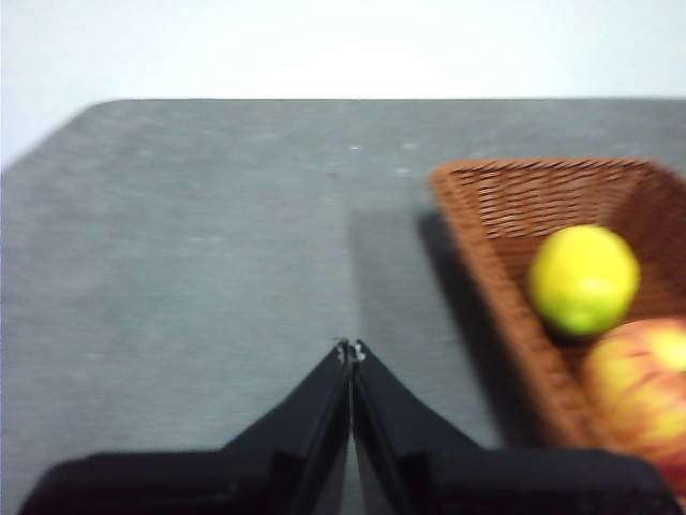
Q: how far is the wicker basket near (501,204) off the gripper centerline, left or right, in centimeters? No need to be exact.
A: right by 12 cm
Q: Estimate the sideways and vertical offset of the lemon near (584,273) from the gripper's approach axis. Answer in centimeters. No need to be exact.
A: right by 13 cm, then down by 3 cm
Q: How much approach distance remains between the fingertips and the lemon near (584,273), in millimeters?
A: 132 mm
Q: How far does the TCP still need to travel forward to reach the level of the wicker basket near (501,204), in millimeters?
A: 263 mm
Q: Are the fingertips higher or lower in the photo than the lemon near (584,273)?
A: lower
